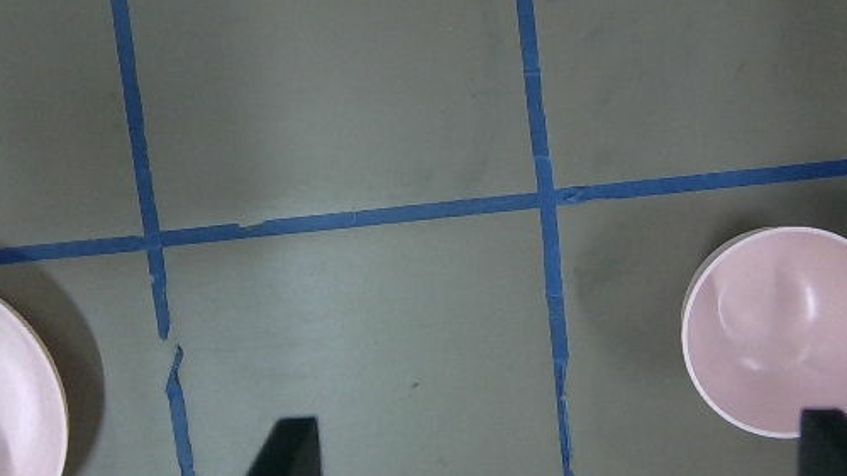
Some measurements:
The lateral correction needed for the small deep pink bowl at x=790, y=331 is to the right.
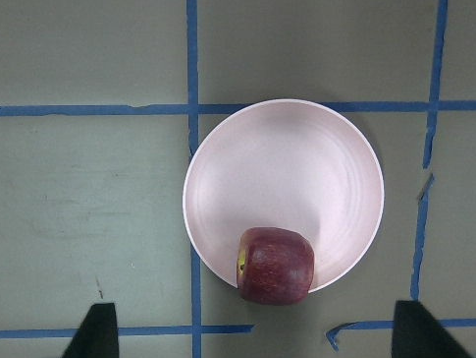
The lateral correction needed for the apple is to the right.
